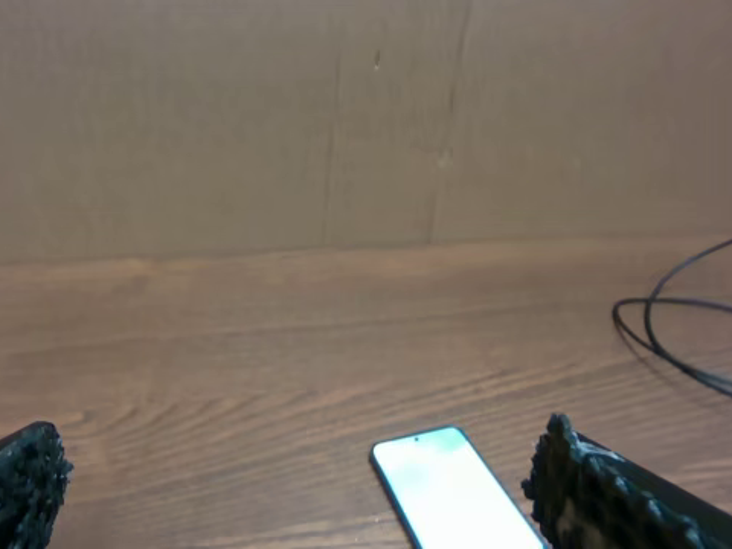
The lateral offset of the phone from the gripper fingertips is 9.8 centimeters to the right.
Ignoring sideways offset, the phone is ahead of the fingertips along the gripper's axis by 15.0 centimeters.
